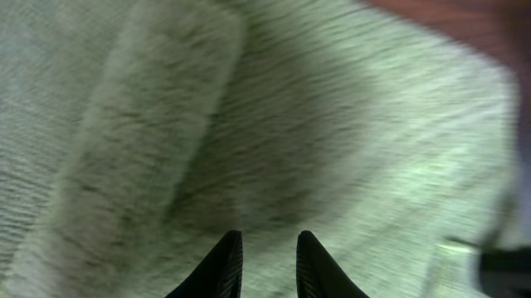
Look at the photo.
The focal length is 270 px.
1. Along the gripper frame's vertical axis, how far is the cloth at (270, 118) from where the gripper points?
1.4 inches up
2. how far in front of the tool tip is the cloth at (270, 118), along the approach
1.2 inches
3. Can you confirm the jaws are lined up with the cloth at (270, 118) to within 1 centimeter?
no
